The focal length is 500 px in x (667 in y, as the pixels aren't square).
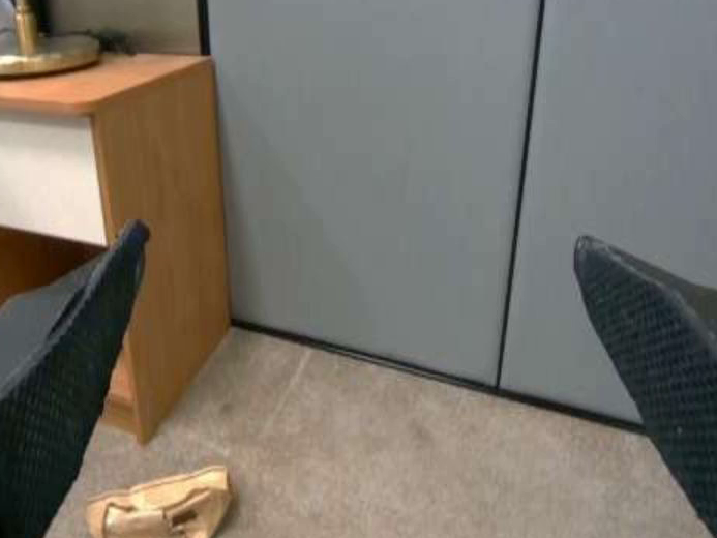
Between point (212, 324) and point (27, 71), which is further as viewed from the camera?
point (212, 324)

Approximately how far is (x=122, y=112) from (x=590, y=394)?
0.811 metres

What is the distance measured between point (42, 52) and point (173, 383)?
0.467 meters

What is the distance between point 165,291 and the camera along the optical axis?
831mm

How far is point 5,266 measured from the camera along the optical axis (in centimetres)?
94.4

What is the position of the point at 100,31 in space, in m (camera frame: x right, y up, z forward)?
(-0.506, 0.350, 0.955)

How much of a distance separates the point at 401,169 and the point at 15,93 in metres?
0.587

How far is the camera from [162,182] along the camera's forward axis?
0.793m

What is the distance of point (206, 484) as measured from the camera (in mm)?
706

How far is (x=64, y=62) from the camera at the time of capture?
2.552 ft

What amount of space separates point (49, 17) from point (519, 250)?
3.193ft

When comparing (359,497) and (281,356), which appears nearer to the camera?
(359,497)

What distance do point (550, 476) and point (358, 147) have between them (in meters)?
0.499

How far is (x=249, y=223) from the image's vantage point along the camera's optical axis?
0.996 metres

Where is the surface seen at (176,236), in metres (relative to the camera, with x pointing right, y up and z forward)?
(-0.311, 0.041, 0.845)

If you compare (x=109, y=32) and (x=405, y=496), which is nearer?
(x=405, y=496)

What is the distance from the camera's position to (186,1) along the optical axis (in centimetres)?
88.4

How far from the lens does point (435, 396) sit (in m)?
0.929

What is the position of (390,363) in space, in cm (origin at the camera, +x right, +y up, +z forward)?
(6.0, -13.9, 99.2)

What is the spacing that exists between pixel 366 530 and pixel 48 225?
0.574 metres

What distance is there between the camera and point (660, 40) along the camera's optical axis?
699mm
